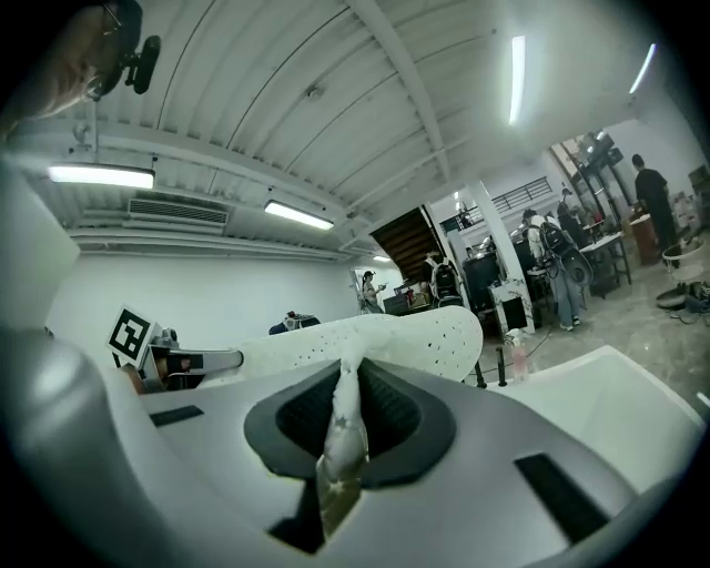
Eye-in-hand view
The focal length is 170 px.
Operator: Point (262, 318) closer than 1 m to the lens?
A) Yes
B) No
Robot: B
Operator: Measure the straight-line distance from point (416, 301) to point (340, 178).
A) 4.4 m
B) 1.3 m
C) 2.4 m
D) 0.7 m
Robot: C
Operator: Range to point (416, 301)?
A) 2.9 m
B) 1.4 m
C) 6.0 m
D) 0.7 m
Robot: A
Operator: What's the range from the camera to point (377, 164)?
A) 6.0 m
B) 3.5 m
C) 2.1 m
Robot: C
